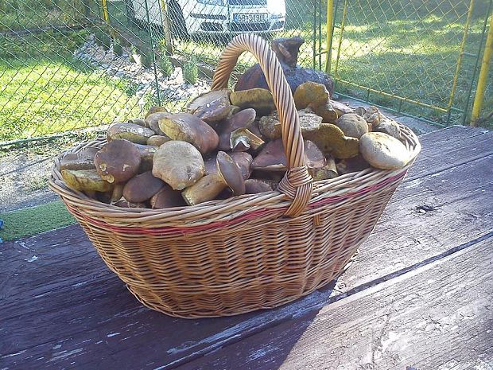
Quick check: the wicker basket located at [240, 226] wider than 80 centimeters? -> no
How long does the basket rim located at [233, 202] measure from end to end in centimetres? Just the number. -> 44.0
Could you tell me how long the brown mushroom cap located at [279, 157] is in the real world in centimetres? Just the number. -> 9.7
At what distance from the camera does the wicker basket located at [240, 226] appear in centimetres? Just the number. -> 91.8
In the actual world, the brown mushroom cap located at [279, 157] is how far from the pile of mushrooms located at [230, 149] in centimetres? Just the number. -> 7.6
